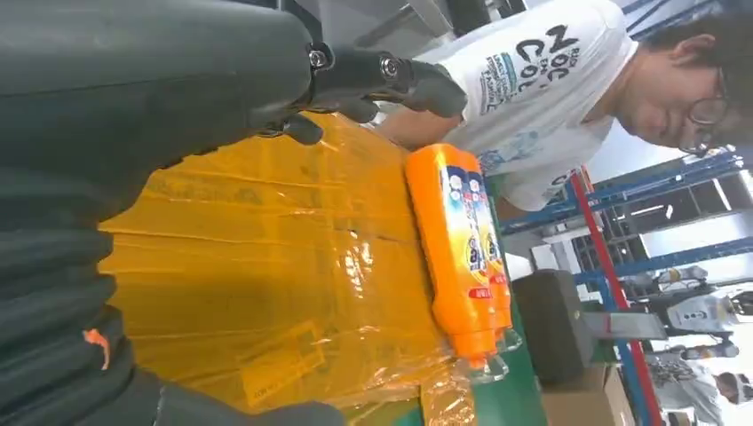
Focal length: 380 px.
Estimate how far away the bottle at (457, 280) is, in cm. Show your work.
True span ~ 28.0 cm
Opposite edges: (431, 146), (475, 369)
Span in the image = sqrt((475 - 431)**2 + (369 - 146)**2) = 227 px
Distance = focal length * true span / span in the image = 380 * 28.0 / 227 = 46.9 cm
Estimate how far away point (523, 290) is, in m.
0.811
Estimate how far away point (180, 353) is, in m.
0.215
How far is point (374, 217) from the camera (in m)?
0.434
